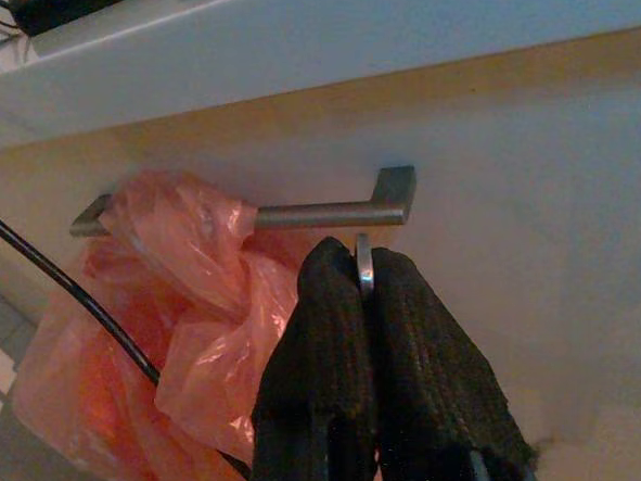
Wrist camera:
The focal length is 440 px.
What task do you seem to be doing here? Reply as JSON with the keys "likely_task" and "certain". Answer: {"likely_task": "doing something at the metal handle or the bag hanging on it, perhaps hanging or removing an item", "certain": false}
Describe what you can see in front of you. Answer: A pale drawer or cabinet front with a metal bar handle sits beneath a light-coloured countertop, and a translucent reddish plastic bag hangs from the handle. My dark gripper fingers are closed together near the handle, with a thin, shiny metallic piece between their tips. A black cable crosses in front of the bag on the left.
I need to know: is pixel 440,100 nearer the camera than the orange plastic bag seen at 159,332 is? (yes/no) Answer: yes
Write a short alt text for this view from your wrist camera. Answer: A robot's dark gripper reaches toward a metal handle with a reddish plastic bag hanging from it.
